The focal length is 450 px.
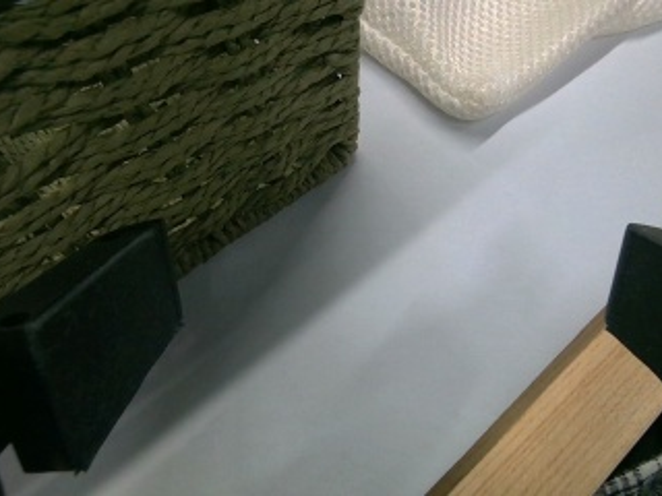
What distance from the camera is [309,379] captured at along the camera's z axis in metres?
0.124

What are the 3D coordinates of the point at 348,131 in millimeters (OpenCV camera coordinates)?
(6, -37, 144)

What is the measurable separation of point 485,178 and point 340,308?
0.222 feet

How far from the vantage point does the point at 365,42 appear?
0.584ft

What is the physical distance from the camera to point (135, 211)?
111mm

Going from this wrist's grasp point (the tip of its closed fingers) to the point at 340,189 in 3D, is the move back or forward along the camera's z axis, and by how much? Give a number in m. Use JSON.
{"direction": "forward", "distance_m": 0.041}

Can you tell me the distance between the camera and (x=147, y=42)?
0.277ft

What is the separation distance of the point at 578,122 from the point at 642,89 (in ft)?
0.112

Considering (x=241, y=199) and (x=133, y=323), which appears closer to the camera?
(x=133, y=323)

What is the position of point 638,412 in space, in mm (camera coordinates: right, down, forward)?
(91, 49, 126)

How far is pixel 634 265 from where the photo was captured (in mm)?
80

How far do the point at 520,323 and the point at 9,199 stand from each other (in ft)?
0.412

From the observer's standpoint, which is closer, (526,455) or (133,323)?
(133,323)

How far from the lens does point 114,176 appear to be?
0.100 meters

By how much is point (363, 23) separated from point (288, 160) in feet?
0.254

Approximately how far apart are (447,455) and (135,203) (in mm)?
99

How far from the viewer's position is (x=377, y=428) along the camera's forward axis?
0.383 feet

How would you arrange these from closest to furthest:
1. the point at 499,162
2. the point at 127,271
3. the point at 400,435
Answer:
the point at 127,271
the point at 400,435
the point at 499,162

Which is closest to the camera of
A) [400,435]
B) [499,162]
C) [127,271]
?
[127,271]

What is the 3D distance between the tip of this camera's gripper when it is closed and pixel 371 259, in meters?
0.029

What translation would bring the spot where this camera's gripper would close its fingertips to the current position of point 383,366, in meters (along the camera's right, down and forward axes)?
(-0.003, 0.031, 0.013)

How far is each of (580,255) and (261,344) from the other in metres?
0.101

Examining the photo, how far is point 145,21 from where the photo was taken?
8.2 cm

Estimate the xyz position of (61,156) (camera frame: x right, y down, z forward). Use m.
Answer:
(-0.051, -0.017, 0.089)

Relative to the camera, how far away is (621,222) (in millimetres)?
141

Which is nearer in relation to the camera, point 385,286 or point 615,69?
point 385,286

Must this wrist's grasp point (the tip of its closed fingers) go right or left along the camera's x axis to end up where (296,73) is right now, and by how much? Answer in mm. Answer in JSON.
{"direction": "left", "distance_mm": 26}
